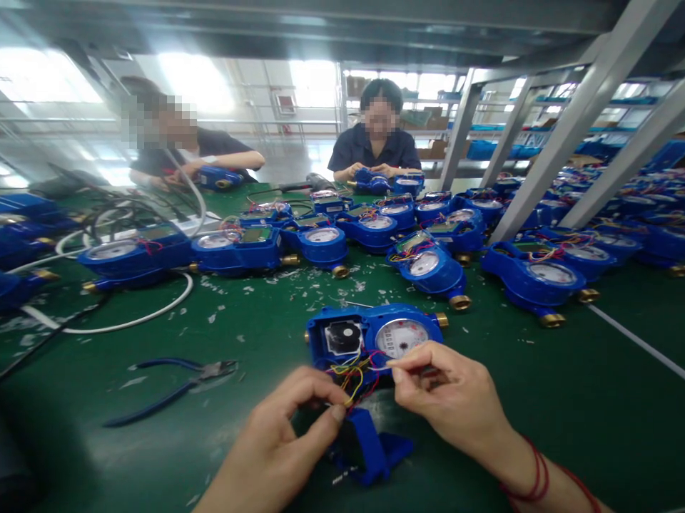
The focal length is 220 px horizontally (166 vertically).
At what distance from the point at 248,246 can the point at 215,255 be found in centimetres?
6.1

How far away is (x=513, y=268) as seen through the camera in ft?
1.050

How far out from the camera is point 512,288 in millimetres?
325

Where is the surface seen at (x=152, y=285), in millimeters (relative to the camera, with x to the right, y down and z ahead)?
(-358, 74, 475)

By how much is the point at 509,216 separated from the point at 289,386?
485mm

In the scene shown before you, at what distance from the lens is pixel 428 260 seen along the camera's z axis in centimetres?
35.7

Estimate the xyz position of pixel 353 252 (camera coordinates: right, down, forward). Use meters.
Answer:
(0.029, -0.013, 0.524)

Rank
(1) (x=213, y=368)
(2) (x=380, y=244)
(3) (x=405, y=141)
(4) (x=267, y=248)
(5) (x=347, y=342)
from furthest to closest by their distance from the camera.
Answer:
(3) (x=405, y=141)
(2) (x=380, y=244)
(4) (x=267, y=248)
(1) (x=213, y=368)
(5) (x=347, y=342)

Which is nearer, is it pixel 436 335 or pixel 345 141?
pixel 436 335

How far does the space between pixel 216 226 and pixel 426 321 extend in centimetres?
63.7

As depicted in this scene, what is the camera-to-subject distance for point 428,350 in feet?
0.572

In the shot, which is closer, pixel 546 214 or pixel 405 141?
pixel 546 214

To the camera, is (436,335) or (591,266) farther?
(591,266)

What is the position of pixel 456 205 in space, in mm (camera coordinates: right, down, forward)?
(319, -190, 578)

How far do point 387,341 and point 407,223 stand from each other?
0.369 m

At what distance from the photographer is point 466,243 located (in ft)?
1.351

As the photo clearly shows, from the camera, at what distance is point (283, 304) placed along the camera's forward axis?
1.318ft

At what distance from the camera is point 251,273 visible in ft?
1.596

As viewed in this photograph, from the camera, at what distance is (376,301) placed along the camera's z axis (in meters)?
0.387

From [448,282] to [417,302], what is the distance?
7.8 centimetres

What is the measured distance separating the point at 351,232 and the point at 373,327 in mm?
297

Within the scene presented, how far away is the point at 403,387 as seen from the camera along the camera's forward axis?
0.550ft

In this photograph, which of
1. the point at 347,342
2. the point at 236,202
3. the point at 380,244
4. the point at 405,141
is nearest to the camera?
the point at 347,342
